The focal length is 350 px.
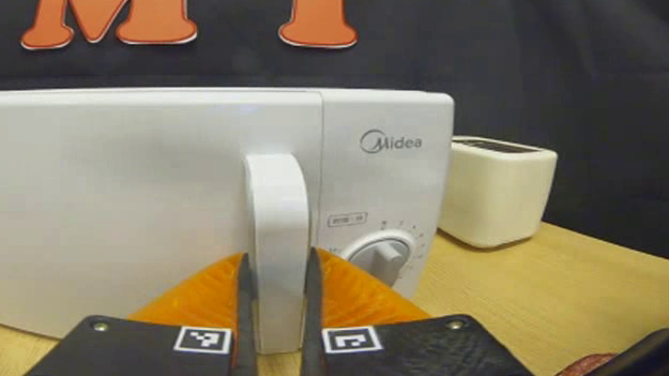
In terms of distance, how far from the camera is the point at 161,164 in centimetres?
12.2

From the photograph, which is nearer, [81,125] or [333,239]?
[81,125]

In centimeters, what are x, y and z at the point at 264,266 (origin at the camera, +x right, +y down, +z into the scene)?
(-2.5, 3.4, 12.5)

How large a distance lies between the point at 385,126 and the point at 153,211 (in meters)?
0.108

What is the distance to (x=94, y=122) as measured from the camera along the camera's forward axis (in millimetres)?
105

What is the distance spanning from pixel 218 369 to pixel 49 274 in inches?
5.00

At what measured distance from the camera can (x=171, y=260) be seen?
13.8cm

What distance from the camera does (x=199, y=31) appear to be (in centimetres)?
50.5

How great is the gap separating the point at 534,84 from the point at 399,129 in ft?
2.112

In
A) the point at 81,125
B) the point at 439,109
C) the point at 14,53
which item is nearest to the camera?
the point at 81,125

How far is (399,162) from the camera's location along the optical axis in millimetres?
158

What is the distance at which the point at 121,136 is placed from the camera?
11.1cm

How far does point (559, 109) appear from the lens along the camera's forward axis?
2.068ft

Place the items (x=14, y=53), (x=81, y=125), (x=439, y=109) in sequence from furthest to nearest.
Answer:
(x=14, y=53) > (x=439, y=109) > (x=81, y=125)

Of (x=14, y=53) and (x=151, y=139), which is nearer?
(x=151, y=139)

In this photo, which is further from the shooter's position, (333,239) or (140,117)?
(333,239)

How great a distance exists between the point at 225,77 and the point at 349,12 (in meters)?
0.263

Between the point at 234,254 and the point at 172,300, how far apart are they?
4.5cm

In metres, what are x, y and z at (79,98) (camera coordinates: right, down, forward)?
(-0.097, -0.036, 0.100)

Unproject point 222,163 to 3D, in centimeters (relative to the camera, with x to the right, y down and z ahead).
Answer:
(-4.4, -1.0, 13.0)

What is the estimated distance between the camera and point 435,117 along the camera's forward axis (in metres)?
0.156

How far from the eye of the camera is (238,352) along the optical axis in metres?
0.075

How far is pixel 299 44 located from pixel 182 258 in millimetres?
508
